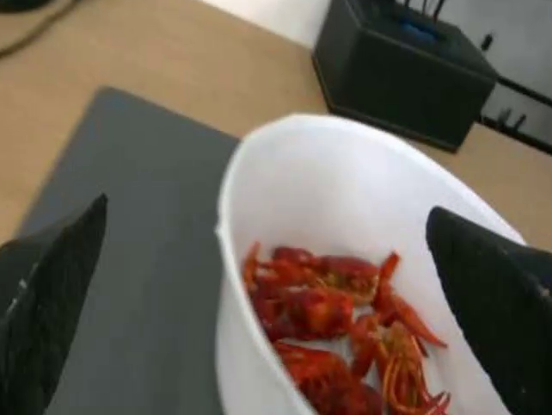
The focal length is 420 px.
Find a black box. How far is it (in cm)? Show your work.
Location: (398, 71)
Endpoints: (318, 37), (481, 106)
Apparent size = √((481 - 318)² + (106 - 37)²) = 177 px
Actual size ≈ 22.8 cm
Depth = focal length × actual size / apparent size = 420 × 22.8 / 177 = 54.1 cm
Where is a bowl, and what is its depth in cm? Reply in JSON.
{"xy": [321, 184], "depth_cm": 34.2}
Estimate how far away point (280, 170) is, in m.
0.321
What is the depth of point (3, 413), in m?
0.081
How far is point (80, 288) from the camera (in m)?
0.116
